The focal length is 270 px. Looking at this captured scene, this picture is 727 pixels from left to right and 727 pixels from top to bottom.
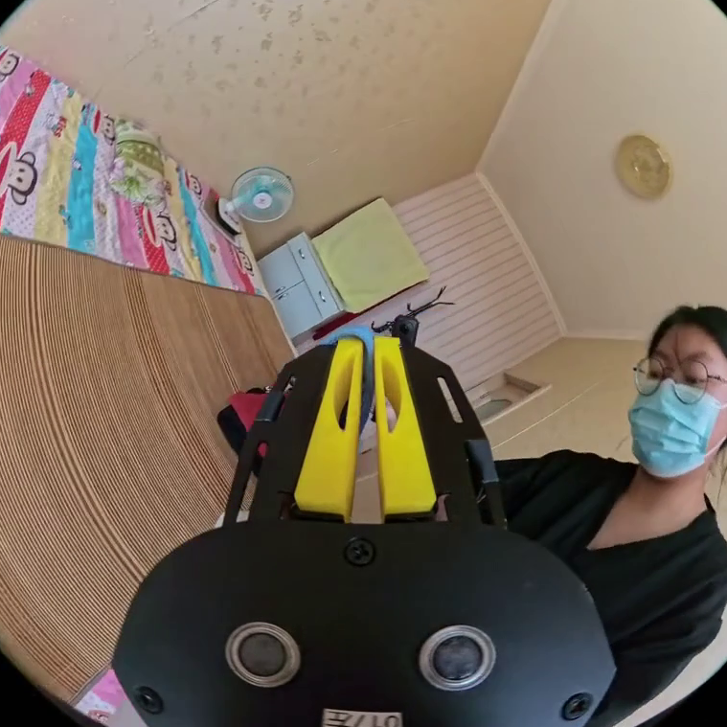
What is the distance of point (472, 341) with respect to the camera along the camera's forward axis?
2.44 m

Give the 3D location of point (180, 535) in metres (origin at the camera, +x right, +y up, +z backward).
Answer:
(-0.337, -0.323, -0.374)

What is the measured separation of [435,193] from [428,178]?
0.24 meters

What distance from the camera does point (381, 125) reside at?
124.8cm

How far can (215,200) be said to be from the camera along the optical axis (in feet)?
3.76

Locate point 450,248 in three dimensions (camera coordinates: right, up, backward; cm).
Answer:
(84.0, 110.1, -236.4)

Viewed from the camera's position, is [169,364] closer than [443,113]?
Yes

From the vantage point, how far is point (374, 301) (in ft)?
7.21

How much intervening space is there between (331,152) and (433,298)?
1512 mm

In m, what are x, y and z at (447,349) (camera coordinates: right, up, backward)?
(0.799, 0.131, -2.478)

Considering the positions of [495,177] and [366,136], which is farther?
[495,177]

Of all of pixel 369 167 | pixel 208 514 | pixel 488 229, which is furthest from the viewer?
pixel 488 229

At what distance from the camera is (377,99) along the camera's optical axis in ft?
3.34

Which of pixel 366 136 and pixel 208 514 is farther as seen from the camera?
pixel 366 136

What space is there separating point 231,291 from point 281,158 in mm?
871

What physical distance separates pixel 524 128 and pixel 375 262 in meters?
1.69

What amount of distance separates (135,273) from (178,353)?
0.25 m

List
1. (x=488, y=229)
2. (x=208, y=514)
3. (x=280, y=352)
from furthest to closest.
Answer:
(x=488, y=229)
(x=280, y=352)
(x=208, y=514)

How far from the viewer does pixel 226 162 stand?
40.03 inches

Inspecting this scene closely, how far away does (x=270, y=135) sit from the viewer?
99.4cm

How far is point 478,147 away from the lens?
5.981 feet

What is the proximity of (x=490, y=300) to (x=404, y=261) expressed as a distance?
37.71 inches

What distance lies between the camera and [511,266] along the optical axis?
7.574 ft
